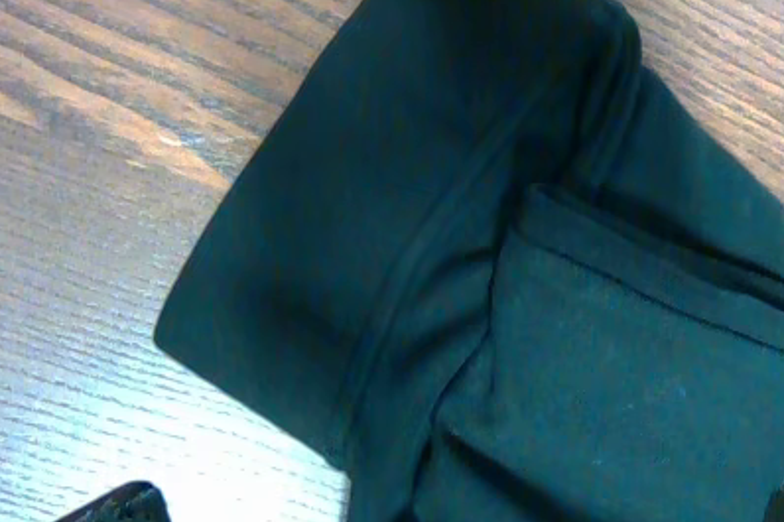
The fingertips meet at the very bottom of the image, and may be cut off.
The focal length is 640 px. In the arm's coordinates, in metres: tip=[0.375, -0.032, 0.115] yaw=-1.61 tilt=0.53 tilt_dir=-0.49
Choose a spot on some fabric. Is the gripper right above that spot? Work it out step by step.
Fabric: pixel (507, 292)
Going straight down, the gripper lands at: (374, 392)
Gap right in the image ≈ 0.047 m
Gap up in the image ≈ 0.034 m
Image right, in the arm's axes = (cos(yaw), sin(yaw)) = (cos(-1.61), sin(-1.61)) = (-0.039, -0.999)
Image up, in the arm's axes = (-sin(yaw), cos(yaw)) = (0.999, -0.039)
Move = gap right × image right + gap up × image up = 0.047 × (-0.039, -0.999) + 0.034 × (0.999, -0.039) = (0.032, -0.048) m
Target = tip + move = (0.375, -0.032) + (0.032, -0.048) = (0.407, -0.080) m
Distance to move = √(0.032² + (-0.048)²) = 0.058 m
Lined up (within 0.02 m)? 0.058 ≥ 0.02, so no
